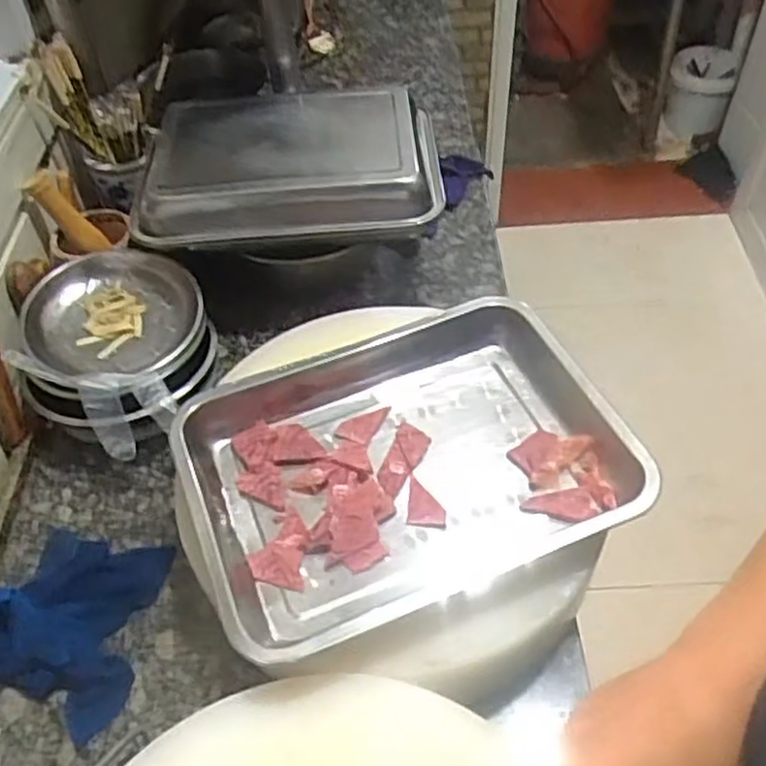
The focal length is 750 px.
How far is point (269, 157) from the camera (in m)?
0.83
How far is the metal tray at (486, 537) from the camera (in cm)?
62.8
